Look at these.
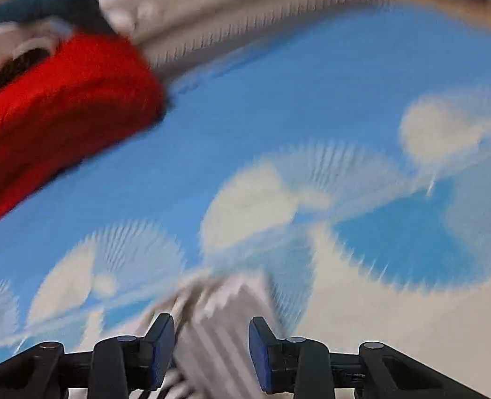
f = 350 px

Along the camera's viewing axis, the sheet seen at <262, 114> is 24.7 inches out.
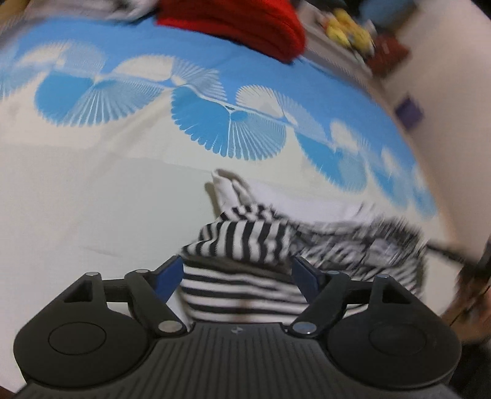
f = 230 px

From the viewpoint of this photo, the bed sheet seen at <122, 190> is 10.8 inches away.
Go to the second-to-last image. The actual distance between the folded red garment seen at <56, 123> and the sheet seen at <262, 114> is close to 16.9 inches.
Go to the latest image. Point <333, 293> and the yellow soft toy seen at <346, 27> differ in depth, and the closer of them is point <333, 293>.
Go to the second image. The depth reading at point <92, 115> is 12.0 inches.
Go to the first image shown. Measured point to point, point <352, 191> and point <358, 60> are 15.7 inches apart.
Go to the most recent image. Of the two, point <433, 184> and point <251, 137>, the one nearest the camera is point <251, 137>.
